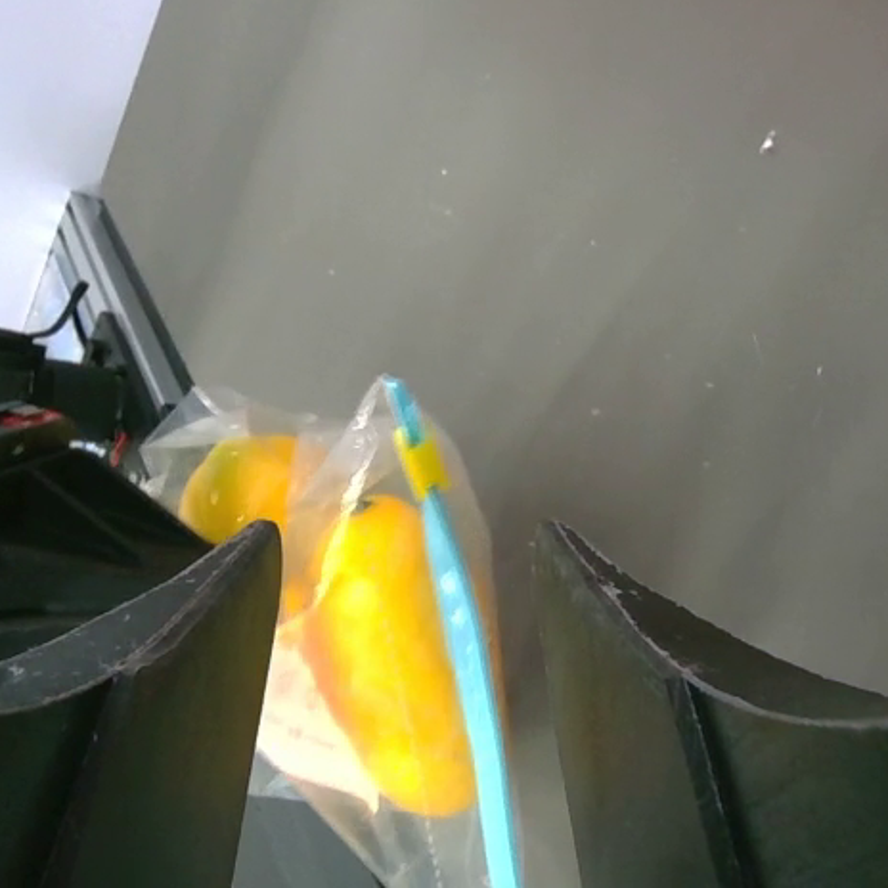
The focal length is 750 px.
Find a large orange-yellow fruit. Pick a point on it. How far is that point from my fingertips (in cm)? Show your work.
Where the fingertips would meet: at (405, 537), depth ≈ 14.9 cm
Large orange-yellow fruit: at (372, 630), depth ≈ 20.0 cm
Ahead = object depth − fingertip depth = 20.0 − 14.9 = 5.1 cm
Right of the fingertips ≈ -1.0 cm
Down from the fingertips ≈ 3.2 cm
Straight-line distance = √(ahead² + right² + down²) = √(5.1² + (-1.0)² + 3.2²) = 6.1 cm
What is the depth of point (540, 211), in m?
0.31
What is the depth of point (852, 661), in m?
0.21
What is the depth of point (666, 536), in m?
0.26
